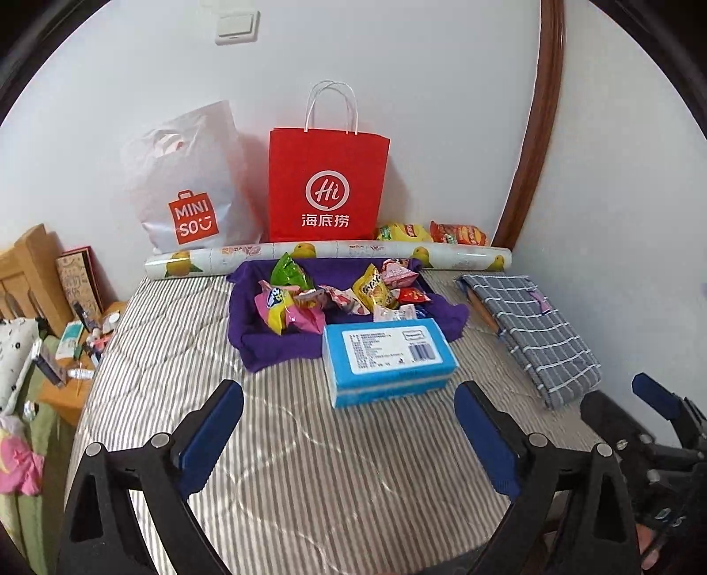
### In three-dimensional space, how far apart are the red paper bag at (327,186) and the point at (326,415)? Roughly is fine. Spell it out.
forty centimetres

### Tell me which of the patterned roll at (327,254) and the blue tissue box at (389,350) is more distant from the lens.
the patterned roll

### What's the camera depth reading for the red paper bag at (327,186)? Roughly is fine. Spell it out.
forty-eight centimetres

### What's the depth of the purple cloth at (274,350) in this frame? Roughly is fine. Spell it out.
thirty-four centimetres

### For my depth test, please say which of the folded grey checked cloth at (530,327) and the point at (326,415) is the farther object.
the folded grey checked cloth at (530,327)

